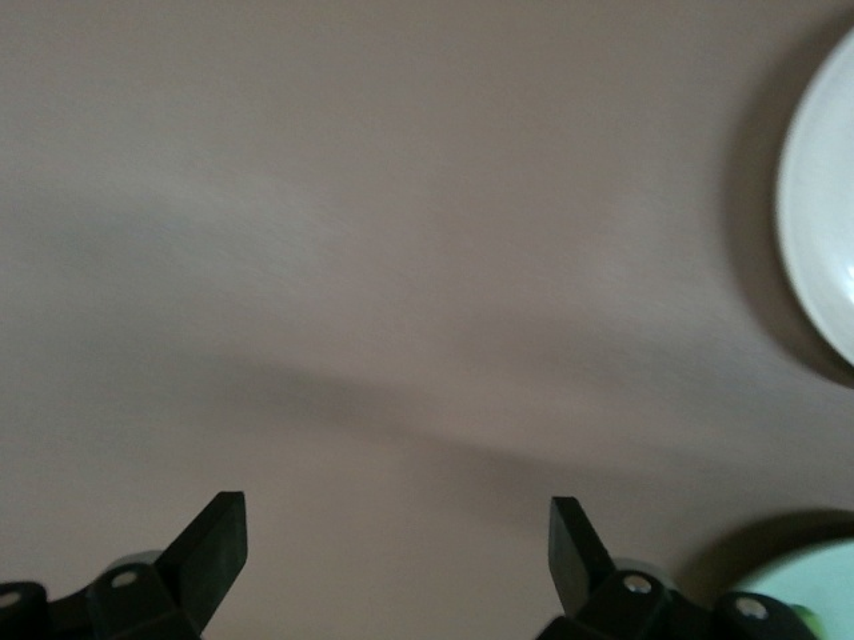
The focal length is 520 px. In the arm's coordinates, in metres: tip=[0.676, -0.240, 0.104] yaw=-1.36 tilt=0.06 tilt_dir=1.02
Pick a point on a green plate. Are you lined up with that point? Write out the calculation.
Green plate: pixel (801, 587)
Spot straight below the gripper: (421, 435)
Error right in the picture ≈ 0.190 m
Error up in the picture ≈ -0.076 m
Picture right, in the arm's axes = (cos(yaw), sin(yaw)) = (cos(-1.36), sin(-1.36)) = (0.209, -0.978)
Picture up, in the arm's axes = (-sin(yaw), cos(yaw)) = (0.978, 0.209)
Move = error right × picture right + error up × picture up = 0.190 × (0.209, -0.978) + (-0.076) × (0.978, 0.209) = (-0.035, -0.202) m
Target = tip + move = (0.676, -0.240) + (-0.035, -0.202) = (0.641, -0.442) m
Distance to move = √((-0.035)² + (-0.202)²) = 0.205 m
Lined up (within 0.02 m)? 0.205 ≥ 0.02, so no
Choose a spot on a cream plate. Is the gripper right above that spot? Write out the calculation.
Cream plate: pixel (821, 215)
Spot straight below the gripper: (421, 435)
Error right in the picture ≈ 0.195 m
Error up in the picture ≈ 0.109 m
Picture right, in the arm's axes = (cos(yaw), sin(yaw)) = (cos(-1.36), sin(-1.36)) = (0.209, -0.978)
Picture up, in the arm's axes = (-sin(yaw), cos(yaw)) = (0.978, 0.209)
Move = error right × picture right + error up × picture up = 0.195 × (0.209, -0.978) + 0.109 × (0.978, 0.209) = (0.147, -0.168) m
Target = tip + move = (0.676, -0.240) + (0.147, -0.168) = (0.823, -0.408) m
Distance to move = √(0.147² + (-0.168)²) = 0.223 m
Lined up (within 0.02 m)? 0.223 ≥ 0.02, so no
